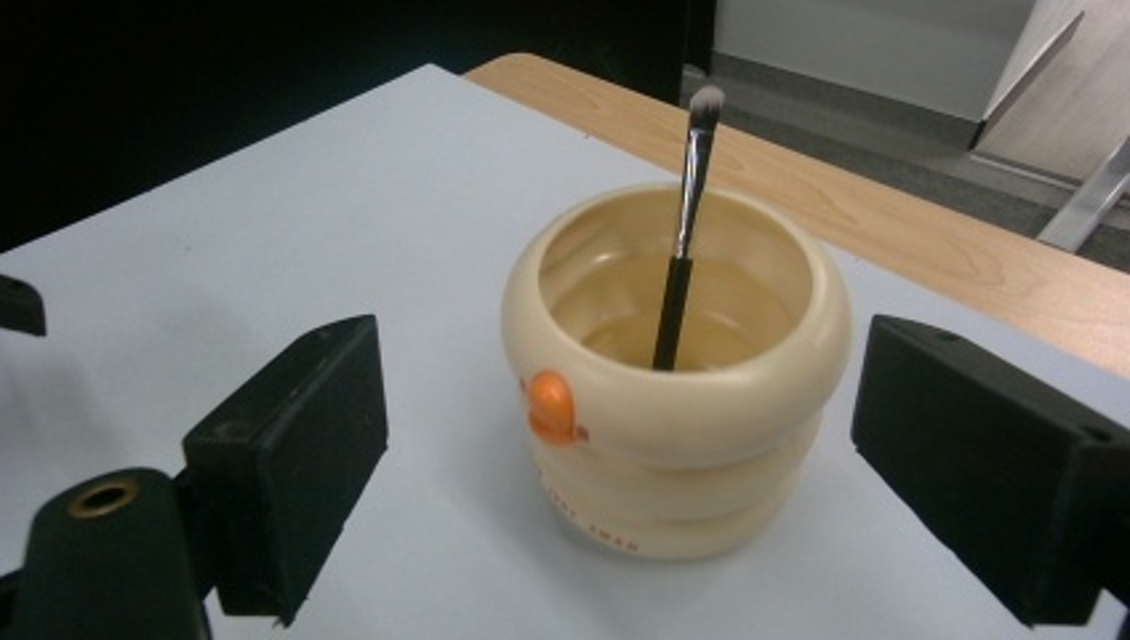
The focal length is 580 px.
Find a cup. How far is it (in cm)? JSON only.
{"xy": [678, 388], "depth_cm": 14.3}
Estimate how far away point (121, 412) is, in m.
0.278
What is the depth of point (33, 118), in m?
0.585
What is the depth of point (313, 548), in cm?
7.3
